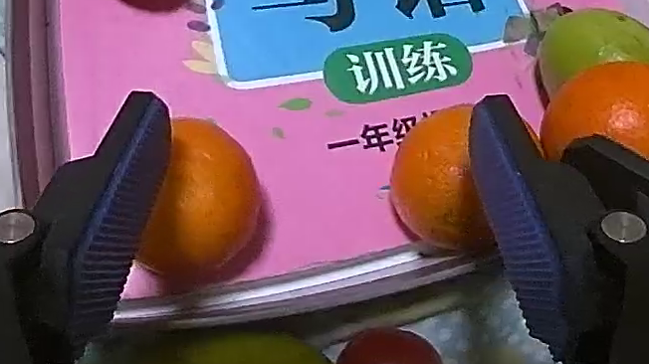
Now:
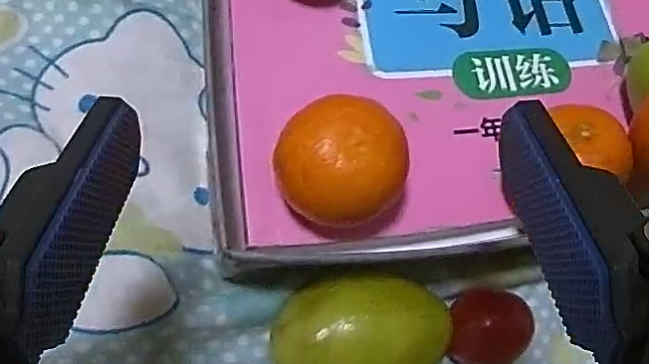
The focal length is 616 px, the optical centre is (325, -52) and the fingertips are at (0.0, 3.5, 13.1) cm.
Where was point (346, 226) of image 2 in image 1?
[196, 273]
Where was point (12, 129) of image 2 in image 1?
out of view
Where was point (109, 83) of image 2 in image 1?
out of view
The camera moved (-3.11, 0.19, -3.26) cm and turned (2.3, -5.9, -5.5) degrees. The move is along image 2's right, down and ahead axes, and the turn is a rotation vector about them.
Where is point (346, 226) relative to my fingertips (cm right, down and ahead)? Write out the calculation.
Same point in image 1: (196, 273)
Lens distortion: too large to triangulate
Depth by eye ≈ 15.8 cm
Right of the camera ≈ 0.6 cm
Down from the camera ≈ 7.7 cm
From the fingertips = (right, down, depth) - fingertips = (0.6, 7.7, 15.8) - (0.0, 3.5, 13.1) = (0.6, 4.2, 2.7) cm
Is that point where the fingertips would close? no
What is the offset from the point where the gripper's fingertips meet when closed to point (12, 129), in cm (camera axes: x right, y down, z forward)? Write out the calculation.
Same point in image 1: out of view, so can't triangulate
Depth by eye ≈ 16.0 cm
Right of the camera ≈ -9.3 cm
Down from the camera ≈ 5.4 cm
From the fingertips = (right, down, depth) - fingertips = (-9.3, 5.4, 16.0) - (0.0, 3.5, 13.1) = (-9.3, 1.9, 2.9) cm
Is that point where the fingertips would close? no
